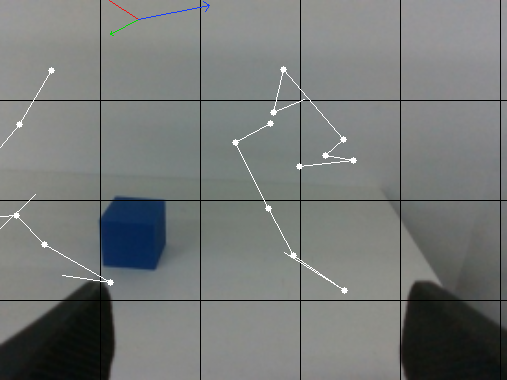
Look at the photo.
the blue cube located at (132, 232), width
0.064 meters
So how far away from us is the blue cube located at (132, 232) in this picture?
0.436 meters
